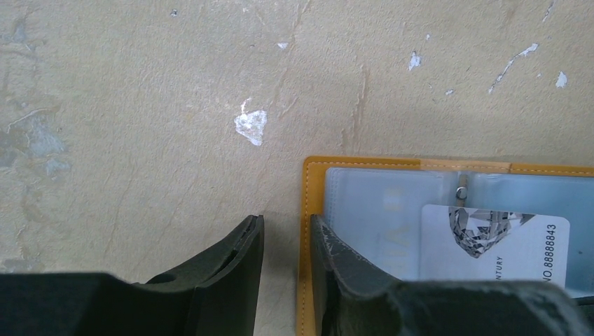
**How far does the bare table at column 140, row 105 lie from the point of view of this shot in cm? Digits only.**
15.1

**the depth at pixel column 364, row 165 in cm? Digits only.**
15.0

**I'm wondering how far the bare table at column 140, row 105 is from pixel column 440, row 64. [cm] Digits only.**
14.9

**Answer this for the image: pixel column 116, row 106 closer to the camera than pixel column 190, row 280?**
nope

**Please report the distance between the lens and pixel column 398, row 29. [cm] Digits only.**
14.2

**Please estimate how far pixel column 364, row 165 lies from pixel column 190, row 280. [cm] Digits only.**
10.3

